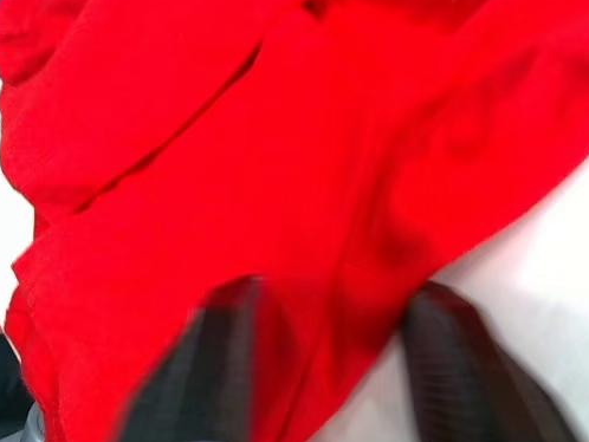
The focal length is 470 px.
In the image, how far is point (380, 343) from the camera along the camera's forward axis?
0.096 meters

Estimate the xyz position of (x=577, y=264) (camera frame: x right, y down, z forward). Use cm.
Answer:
(5.3, 0.8, 8.5)

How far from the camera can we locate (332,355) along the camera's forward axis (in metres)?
0.098

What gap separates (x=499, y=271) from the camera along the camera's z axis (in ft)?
0.289

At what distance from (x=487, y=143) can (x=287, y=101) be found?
53 mm

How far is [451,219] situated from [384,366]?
1.32 inches

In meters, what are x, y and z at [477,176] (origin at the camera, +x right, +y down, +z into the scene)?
(0.035, -0.009, 0.090)

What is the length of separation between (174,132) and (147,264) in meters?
0.041

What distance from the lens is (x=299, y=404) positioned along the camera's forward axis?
0.097 meters

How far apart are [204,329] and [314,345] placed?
3.1 cm

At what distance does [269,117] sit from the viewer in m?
0.124

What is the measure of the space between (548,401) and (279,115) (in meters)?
0.088

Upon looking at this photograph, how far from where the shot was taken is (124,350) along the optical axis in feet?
0.371

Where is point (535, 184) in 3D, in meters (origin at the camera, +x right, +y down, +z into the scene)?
(0.047, -0.007, 0.089)

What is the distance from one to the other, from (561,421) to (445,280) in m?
0.034

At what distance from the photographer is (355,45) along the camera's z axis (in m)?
0.118

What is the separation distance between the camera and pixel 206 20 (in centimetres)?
13.4

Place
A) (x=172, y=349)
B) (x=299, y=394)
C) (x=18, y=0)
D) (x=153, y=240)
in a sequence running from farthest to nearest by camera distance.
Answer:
(x=18, y=0), (x=153, y=240), (x=299, y=394), (x=172, y=349)

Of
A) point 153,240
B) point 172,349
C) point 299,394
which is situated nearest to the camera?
point 172,349

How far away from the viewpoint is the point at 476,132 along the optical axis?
91mm

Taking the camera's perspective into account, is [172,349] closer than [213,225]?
Yes

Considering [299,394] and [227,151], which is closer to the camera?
[299,394]
